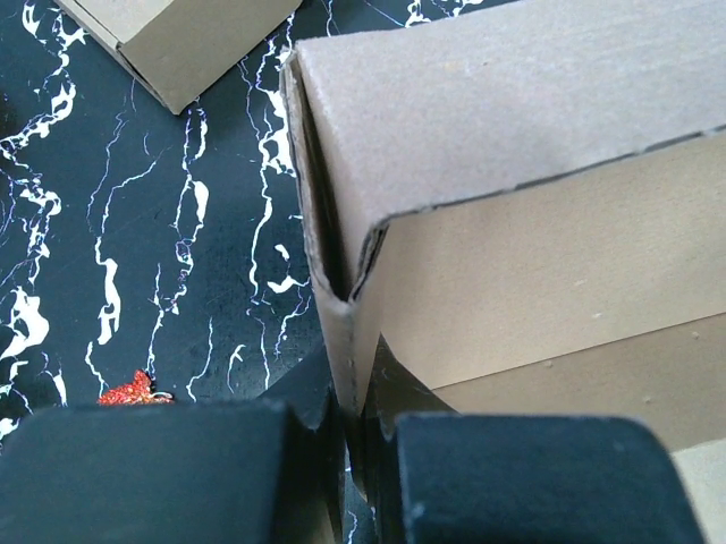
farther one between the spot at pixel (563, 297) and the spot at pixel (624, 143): spot at pixel (563, 297)
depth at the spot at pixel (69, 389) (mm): 259
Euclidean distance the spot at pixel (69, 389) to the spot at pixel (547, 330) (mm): 266
